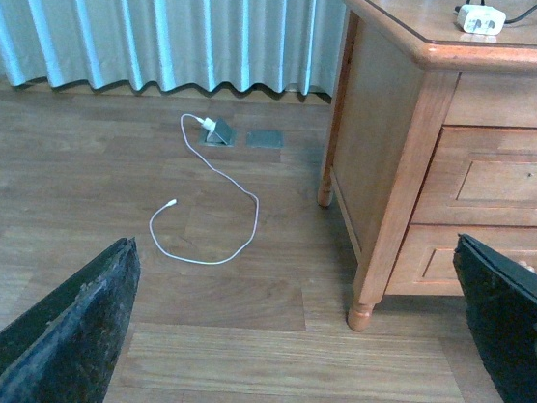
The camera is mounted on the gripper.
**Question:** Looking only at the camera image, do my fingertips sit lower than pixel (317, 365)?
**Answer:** No.

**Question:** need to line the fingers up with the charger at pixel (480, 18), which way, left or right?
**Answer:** right

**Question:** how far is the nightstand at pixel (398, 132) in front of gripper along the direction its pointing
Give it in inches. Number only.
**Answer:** 14.2

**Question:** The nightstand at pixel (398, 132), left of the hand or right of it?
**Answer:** right

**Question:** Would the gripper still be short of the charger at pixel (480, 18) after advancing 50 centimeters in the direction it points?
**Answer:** No.

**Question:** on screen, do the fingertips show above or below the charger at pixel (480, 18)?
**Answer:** Below.

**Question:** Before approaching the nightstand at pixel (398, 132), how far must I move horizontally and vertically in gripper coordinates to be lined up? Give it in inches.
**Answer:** right by 6.8, then down by 4.8

